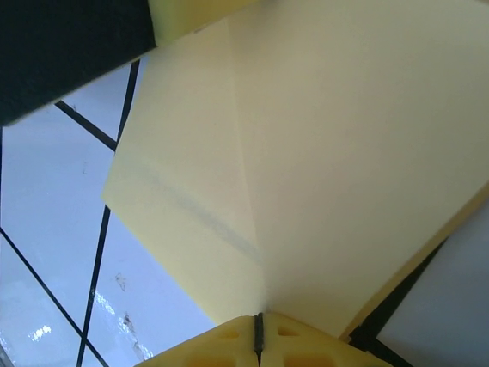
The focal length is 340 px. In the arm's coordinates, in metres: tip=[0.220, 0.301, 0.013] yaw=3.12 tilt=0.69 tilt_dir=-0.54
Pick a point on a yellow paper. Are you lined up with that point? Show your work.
Yellow paper: pixel (307, 137)
Spot straight below the gripper: (266, 330)
Error right in the image ≈ 0.014 m
Error up in the image ≈ 0.052 m
Image right, in the arm's axes = (cos(yaw), sin(yaw)) = (cos(3.12), sin(3.12)) = (-1.000, 0.022)
Image up, in the arm's axes = (-sin(yaw), cos(yaw)) = (-0.022, -1.000)
Move = error right × image right + error up × image up = 0.014 × (-1.000, 0.022) + 0.052 × (-0.022, -1.000) = (-0.015, -0.052) m
Target = tip + move = (0.220, 0.301) + (-0.015, -0.052) = (0.205, 0.249) m
Distance to move = √((-0.015)² + (-0.052)²) = 0.054 m
Lined up (within 0.02 m)? 0.054 ≥ 0.02, so no
